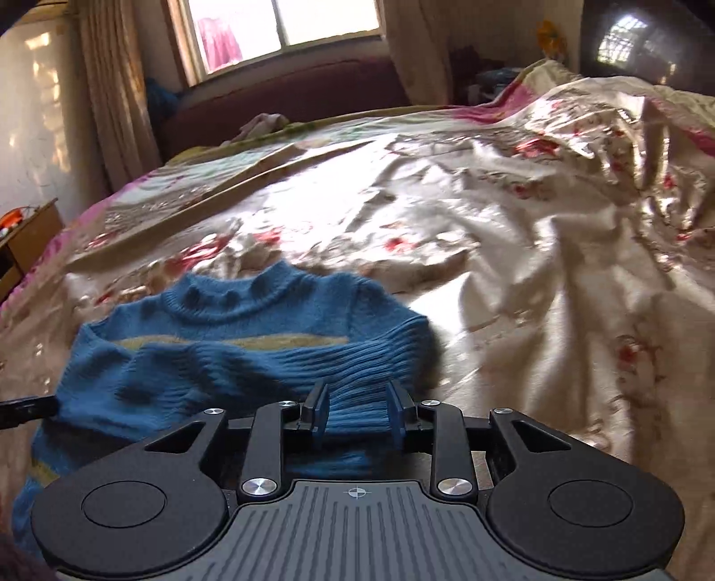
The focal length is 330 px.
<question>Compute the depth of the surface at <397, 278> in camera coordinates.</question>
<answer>Around 274 mm</answer>
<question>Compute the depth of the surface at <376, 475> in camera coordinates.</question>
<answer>Around 147 mm</answer>
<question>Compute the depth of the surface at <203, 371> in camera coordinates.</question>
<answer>Around 198 mm</answer>
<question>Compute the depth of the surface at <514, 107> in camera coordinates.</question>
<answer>Around 772 mm</answer>
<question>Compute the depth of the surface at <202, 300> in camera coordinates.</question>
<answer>Around 290 mm</answer>
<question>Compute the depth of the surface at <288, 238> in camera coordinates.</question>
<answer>Around 364 mm</answer>
